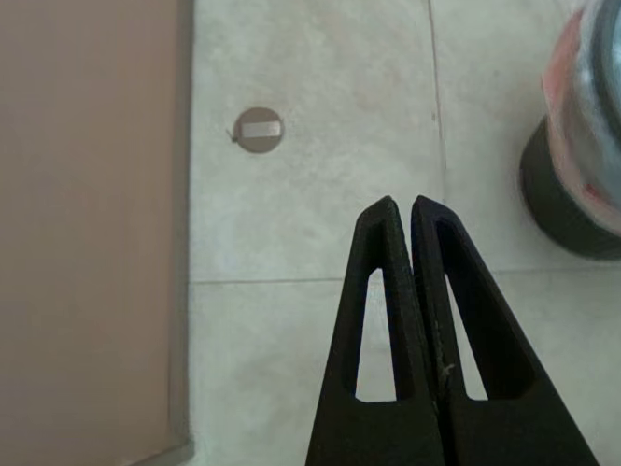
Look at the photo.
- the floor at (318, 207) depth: 71 centimetres.
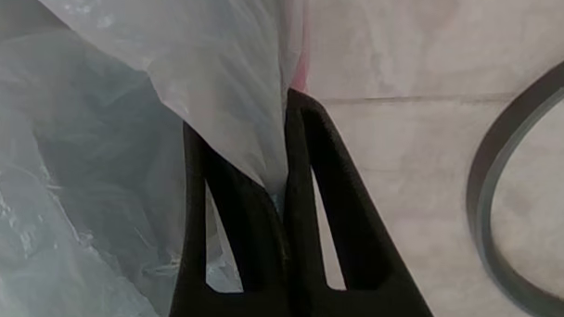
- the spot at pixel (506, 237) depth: 46 centimetres.
